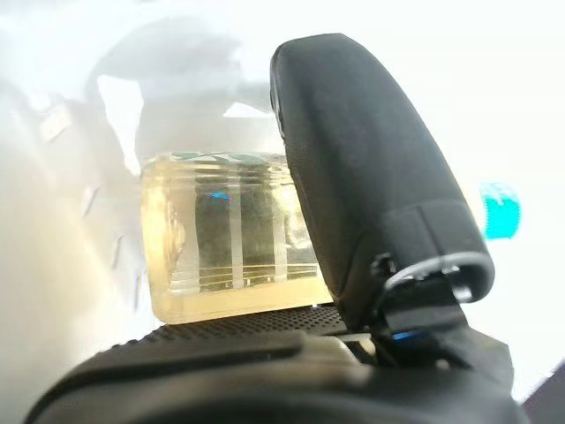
What's the distance from my viewpoint to pixel (x=545, y=214), in inches? Tell me briefly.
Answer:
Estimated at 9.2 in.
Checking: how far is pixel (x=539, y=165) from pixel (x=533, y=314), in inches? Answer in a sentence.
Answer:
The distance is about 6.0 in.
How far into the scene is pixel (x=560, y=291), counting from the camera, in inches? Tell me briefly.
Answer:
9.6 in.
how about pixel (x=539, y=165), is it farther than 5 in from the camera
True or false?
Answer:
true
